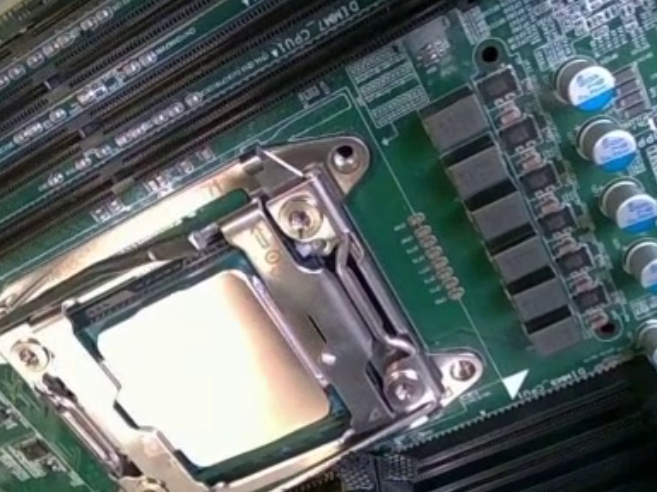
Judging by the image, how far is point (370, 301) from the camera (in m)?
0.141

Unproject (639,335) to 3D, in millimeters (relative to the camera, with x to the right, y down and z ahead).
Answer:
(69, 20, 148)

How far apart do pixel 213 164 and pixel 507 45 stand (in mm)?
59

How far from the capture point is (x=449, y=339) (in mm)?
150

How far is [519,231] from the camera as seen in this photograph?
0.134 meters

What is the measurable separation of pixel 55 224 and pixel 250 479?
0.249ft

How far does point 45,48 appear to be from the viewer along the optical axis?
124 mm

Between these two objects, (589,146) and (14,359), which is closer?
(589,146)

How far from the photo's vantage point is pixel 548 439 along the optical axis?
0.158 metres

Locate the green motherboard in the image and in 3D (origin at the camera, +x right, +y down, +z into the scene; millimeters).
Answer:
[594, 77], at (46, -29, 117)

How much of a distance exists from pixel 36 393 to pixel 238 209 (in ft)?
0.222

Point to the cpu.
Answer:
(211, 361)

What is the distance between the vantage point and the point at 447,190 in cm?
13.5

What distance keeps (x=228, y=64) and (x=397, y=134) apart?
0.034 metres

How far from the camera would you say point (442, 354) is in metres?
0.150

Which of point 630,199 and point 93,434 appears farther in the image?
point 93,434

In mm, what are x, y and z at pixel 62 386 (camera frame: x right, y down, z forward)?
(-61, 33, 153)

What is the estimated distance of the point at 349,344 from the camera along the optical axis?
5.61 inches
